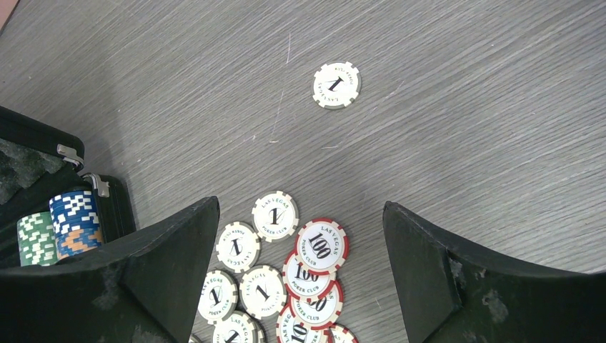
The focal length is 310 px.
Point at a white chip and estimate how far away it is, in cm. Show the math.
Pixel: (274, 210)
Endpoints: (268, 194), (283, 238)
Span in the image = sqrt((283 - 268)^2 + (238 - 194)^2) = 46 px
Physical span: about 3.7 cm
Distance from the camera = focal length * physical span / span in the image = 310 * 3.7 / 46 = 24.9 cm
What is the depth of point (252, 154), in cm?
25.7
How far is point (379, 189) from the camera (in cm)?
21.9
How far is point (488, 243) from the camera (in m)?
0.192
